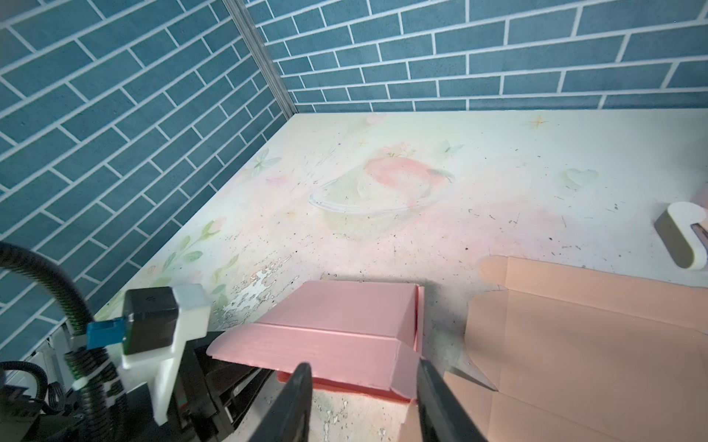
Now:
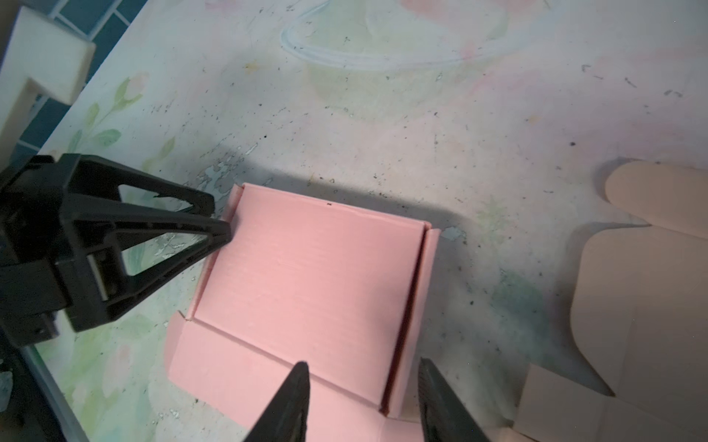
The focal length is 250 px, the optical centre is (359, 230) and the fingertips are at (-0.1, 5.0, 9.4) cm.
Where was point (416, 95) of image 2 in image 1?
[383, 226]
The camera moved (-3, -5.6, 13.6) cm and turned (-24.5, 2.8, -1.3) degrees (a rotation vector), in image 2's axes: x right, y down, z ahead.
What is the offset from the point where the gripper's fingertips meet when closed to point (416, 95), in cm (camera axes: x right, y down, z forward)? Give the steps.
In image 1: (383, 226)
Lens distortion: small
With the camera's turn undone = (383, 226) rotated by (24.5, -2.8, 1.3) degrees = (374, 112)
Shift in x = 374 - 416 = -42 px
Pixels from centre = 374 - 359 = 15 px
Depth = (focal length · move right - pixels from centre · move ahead) / shift = (250 · (-3) - 15 · 13.6) / (-42) = (-750 - 204) / (-42) = -954 / (-42) = 22.7 cm
Right of the camera ≈ 5.1 cm
Down from the camera ≈ -11.5 cm
Offset = (right, down, depth) - fingertips = (5.1, -11.5, 22.7) - (-0.1, 5.0, 9.4) = (5.2, -16.5, 13.3) cm
Would the fingertips close on that exact spot? no
